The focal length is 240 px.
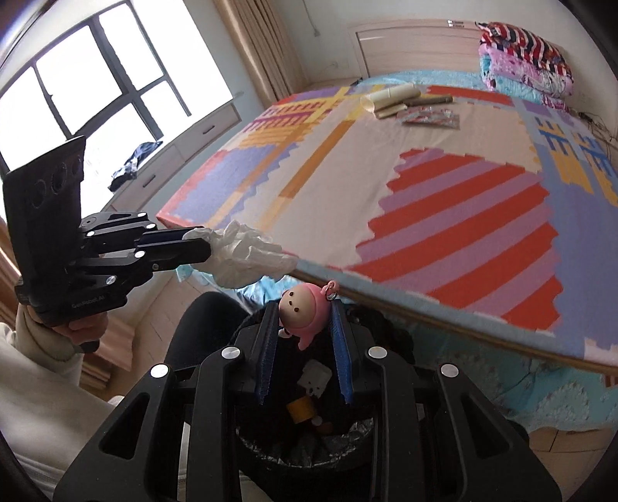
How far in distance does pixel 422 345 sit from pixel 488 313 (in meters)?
0.263

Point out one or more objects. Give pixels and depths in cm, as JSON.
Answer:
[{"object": "patterned mat", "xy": [386, 185], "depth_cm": 22.5}, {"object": "wrapper", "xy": [431, 115], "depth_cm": 26.8}, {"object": "small pink figurine", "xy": [303, 309], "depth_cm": 11.3}]

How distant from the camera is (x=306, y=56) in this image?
1680 mm

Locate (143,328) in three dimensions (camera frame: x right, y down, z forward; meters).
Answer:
(-1.091, 0.506, 1.236)

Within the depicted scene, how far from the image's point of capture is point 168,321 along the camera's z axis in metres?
1.212

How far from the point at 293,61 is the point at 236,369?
7.732 ft

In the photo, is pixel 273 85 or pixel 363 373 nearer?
pixel 363 373

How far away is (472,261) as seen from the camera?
0.481 ft

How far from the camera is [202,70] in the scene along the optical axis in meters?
1.328

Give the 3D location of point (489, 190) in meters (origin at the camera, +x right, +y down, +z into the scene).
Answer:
(0.176, -0.060, 0.175)

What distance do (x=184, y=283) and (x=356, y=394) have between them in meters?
1.551

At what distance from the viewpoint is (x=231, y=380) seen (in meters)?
0.067

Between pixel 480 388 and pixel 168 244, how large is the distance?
458mm

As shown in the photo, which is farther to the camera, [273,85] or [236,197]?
[273,85]

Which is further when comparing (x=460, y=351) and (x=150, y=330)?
(x=150, y=330)

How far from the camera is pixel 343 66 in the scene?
5.351 feet

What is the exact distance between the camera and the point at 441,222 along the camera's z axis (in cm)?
17.7

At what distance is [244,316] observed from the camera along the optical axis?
504mm
